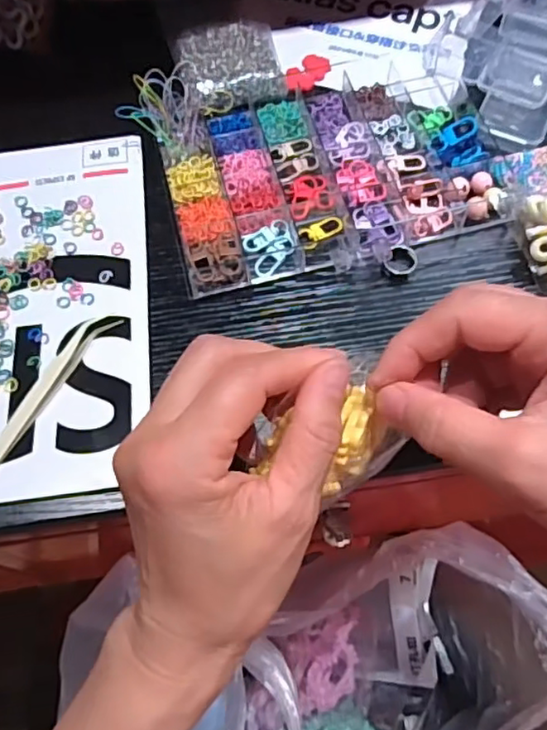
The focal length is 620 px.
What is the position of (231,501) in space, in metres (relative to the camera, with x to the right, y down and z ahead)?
(-0.015, 0.049, 0.223)

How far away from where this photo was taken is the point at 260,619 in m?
0.232

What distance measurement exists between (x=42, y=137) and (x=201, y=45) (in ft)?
0.435

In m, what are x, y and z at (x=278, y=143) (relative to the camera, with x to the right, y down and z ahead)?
(0.003, -0.149, 0.413)

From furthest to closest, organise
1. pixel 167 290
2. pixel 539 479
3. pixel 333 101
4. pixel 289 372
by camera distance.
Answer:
pixel 333 101, pixel 167 290, pixel 289 372, pixel 539 479

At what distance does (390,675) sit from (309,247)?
31.0 centimetres

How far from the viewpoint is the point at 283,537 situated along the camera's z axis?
22.5 centimetres

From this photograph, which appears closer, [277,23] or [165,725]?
[165,725]

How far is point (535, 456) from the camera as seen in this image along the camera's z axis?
208 millimetres

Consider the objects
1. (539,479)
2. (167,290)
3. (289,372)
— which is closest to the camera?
(539,479)

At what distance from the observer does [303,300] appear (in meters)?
0.371

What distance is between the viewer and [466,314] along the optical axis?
0.229 meters

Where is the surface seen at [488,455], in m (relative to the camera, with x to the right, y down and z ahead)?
(0.075, 0.031, 0.215)

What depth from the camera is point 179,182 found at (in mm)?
398

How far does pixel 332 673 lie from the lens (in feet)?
1.489

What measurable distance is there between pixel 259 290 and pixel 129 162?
0.130 meters

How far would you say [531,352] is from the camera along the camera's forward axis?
22.2cm

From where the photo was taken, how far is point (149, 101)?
391 millimetres

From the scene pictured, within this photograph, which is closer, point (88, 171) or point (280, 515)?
point (280, 515)

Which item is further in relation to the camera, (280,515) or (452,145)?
(452,145)

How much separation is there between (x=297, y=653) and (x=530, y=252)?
0.334 m

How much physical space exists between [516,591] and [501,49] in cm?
35.2

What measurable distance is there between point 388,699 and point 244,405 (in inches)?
13.81
